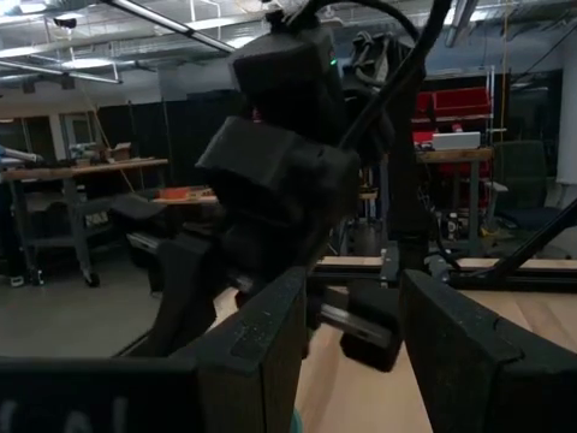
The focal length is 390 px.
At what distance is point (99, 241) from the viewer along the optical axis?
12.637 ft

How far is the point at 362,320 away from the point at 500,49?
520.2 cm

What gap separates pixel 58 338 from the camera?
8.423ft

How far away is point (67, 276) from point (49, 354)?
1641 millimetres

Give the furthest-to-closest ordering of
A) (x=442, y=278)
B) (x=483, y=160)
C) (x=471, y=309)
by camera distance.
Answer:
(x=483, y=160) > (x=442, y=278) > (x=471, y=309)

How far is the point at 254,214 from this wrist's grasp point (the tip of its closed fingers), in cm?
10.8

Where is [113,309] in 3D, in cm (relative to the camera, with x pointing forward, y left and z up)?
(294.2, 126.6, -68.0)

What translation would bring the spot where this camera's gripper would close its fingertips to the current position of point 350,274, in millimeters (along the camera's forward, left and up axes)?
(648, -103, -94)

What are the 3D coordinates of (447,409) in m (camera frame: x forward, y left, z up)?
(0.073, -0.031, -0.038)

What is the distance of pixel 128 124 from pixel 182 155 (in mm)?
825

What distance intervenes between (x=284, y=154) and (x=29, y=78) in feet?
20.430

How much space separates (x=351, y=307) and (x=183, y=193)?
129.81 inches

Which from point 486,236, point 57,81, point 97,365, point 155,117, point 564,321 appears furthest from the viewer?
point 57,81

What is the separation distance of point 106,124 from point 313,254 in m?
5.022

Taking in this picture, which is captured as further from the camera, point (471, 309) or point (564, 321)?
point (564, 321)

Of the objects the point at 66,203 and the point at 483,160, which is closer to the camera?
the point at 483,160

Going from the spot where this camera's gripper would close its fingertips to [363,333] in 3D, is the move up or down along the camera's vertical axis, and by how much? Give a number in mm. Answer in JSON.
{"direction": "down", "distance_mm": 41}

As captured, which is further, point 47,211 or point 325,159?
point 47,211

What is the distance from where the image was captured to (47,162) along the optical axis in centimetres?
368.4

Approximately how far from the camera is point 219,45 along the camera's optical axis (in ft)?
15.919

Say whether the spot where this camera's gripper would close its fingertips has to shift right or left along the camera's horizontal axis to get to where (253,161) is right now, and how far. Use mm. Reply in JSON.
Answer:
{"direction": "left", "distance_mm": 36}

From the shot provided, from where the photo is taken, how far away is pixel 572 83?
408.2 cm

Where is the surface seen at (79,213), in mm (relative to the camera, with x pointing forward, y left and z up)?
(3510, 1786, 25)

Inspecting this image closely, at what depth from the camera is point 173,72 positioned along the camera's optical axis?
521.0 centimetres

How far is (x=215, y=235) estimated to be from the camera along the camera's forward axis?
0.222m

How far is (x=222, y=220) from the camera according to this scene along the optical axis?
0.728 feet

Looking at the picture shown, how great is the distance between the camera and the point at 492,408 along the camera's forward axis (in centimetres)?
5.7
